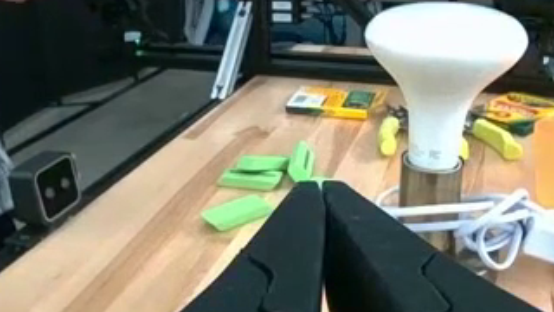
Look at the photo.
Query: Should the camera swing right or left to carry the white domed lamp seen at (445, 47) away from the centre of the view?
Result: left
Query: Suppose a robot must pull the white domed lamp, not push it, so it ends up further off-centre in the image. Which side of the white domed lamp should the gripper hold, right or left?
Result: right
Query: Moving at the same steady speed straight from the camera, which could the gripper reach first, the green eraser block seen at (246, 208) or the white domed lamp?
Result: the white domed lamp
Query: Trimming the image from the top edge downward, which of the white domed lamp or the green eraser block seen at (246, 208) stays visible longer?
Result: the green eraser block
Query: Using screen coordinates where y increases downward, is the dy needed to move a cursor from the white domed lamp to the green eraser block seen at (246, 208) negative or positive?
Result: positive
